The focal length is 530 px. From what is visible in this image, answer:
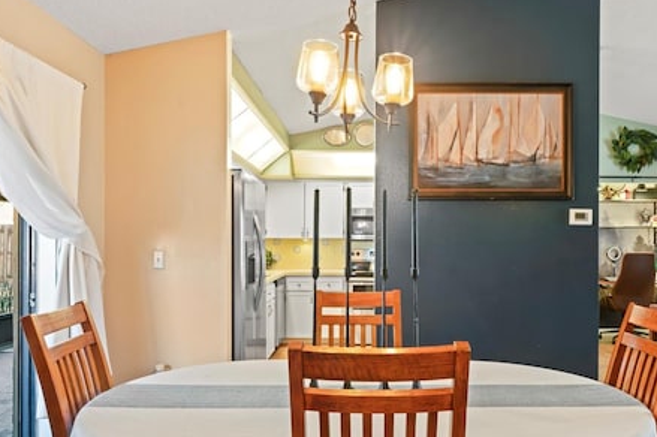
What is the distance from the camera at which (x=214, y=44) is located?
326 cm

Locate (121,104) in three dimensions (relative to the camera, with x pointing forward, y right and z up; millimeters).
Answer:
(3226, -1179, 652)

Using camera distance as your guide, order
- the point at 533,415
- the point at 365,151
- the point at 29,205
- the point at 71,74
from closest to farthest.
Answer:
the point at 533,415 → the point at 29,205 → the point at 71,74 → the point at 365,151

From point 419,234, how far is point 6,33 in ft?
7.51

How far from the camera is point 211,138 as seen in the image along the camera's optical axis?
10.5 feet

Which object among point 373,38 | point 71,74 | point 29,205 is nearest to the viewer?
point 29,205

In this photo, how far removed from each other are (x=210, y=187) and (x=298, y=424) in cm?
227

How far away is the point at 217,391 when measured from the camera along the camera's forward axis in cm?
172

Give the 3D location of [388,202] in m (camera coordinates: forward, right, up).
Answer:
(3.40, 0.39, 0.10)

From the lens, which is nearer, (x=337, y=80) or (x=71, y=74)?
(x=337, y=80)

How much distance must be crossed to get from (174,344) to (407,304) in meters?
1.42

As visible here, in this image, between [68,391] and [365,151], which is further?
[365,151]

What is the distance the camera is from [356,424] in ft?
4.45

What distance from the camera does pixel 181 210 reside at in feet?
10.5

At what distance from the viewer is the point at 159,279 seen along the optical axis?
3.18 metres

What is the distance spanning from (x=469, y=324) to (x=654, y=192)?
536 centimetres

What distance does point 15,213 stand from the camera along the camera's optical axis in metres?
2.69

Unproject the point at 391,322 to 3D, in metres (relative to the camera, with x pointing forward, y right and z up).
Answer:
(2.32, 0.28, -0.46)

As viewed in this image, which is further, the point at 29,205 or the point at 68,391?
the point at 29,205

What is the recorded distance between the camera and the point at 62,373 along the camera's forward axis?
5.32 feet

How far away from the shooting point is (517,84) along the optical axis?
10.8ft

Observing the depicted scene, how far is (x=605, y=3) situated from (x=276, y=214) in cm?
409

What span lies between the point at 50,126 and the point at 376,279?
1980 millimetres
